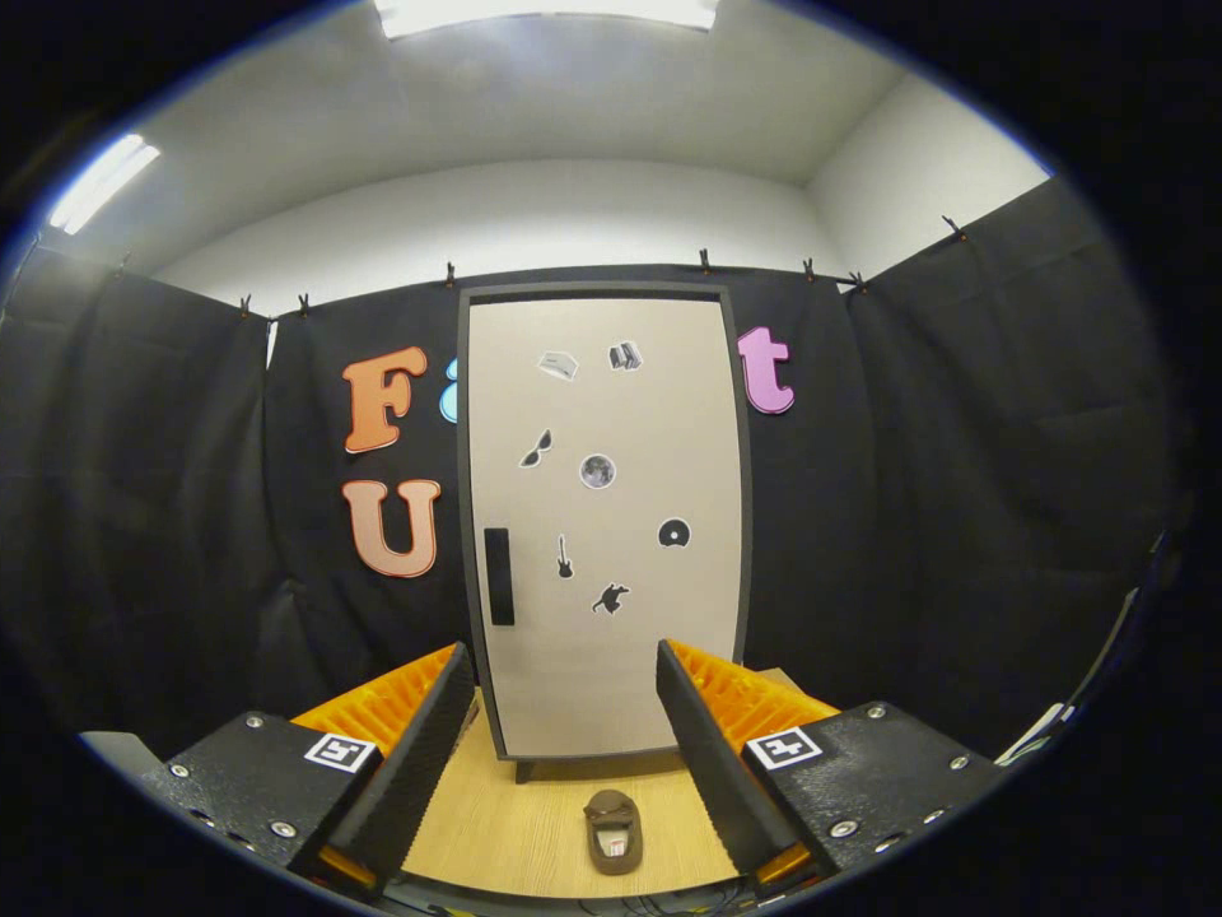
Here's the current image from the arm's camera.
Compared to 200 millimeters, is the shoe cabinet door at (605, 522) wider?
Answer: yes
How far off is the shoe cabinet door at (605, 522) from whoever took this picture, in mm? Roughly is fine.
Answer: 500
